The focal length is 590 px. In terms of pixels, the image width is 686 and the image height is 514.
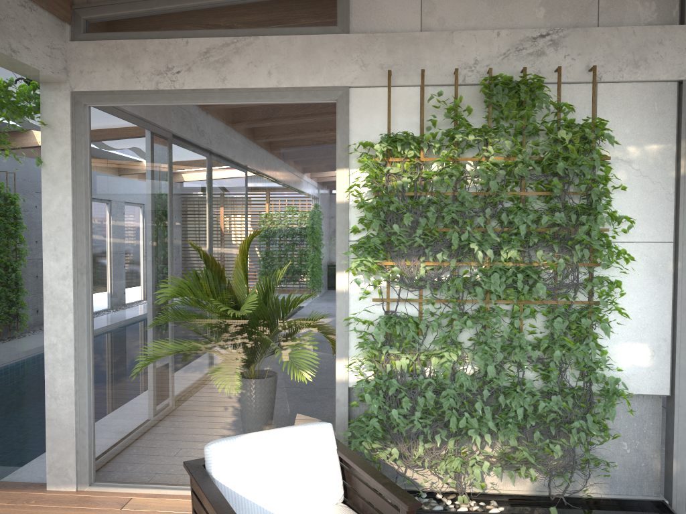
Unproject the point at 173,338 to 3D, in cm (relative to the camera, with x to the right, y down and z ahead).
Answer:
(-112, 54, 393)

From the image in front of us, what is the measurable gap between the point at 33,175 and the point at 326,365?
8.85m

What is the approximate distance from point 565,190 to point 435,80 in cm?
103

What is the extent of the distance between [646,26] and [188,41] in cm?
280

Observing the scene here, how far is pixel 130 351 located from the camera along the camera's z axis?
13.0 feet

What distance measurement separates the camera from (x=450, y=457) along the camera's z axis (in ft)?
11.8

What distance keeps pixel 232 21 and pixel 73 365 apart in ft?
8.16

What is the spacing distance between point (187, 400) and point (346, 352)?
3.65 feet

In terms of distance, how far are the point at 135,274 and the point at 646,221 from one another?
3.25 metres

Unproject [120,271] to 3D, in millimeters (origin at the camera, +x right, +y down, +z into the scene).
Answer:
(-1474, 96, 3943)

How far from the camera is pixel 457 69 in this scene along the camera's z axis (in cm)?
355

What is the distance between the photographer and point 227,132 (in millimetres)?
3843

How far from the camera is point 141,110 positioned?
389 cm

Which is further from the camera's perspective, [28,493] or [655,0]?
[28,493]

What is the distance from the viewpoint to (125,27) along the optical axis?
3.88 m

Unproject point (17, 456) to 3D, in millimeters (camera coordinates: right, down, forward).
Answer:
(-2653, 1622, 4836)

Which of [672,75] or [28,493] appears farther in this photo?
[28,493]

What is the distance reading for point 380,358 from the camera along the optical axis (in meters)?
3.68

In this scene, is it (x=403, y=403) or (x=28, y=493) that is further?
(x=28, y=493)

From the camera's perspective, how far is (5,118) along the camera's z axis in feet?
12.2

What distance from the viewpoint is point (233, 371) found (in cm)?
390
